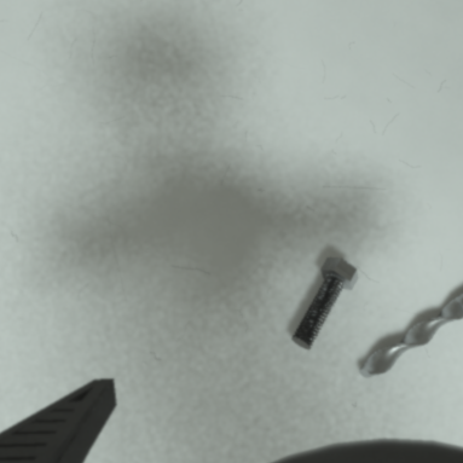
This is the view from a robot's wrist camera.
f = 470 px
Q1. Tell me the distance between the camera and the bolt. Use metres. No need to be exact.
A1. 0.21

Q2. Left of the end effector or right of it, where's the drill bit?
A2. right

Q3. Gripper-to-spot at pixel (261, 62) alignment offset, please. Use metres. No need to be exact.
A3. left by 0.02, up by 0.09

Q4. teleop check: sideways distance from claw to the spot at pixel (360, 243)? Use metres. No need to be exact.
A4. right by 0.03

Q5. So if I just push forward from here, do I pass within 0.04 metres of the bolt? (yes/no)
A5. yes

Q6. please estimate depth for the drill bit
Use metres. No need to be exact.
A6. 0.23

